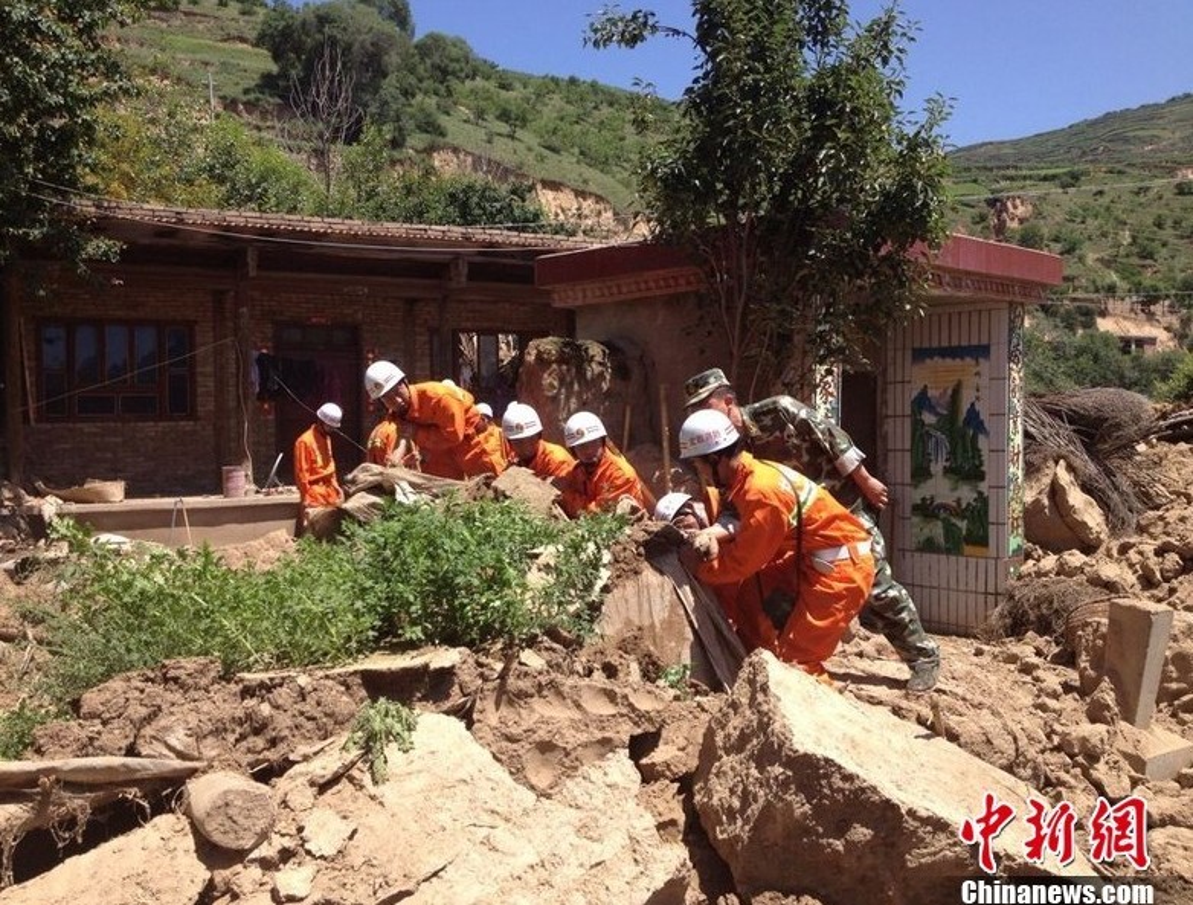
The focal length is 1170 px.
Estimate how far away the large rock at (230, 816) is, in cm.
365.6
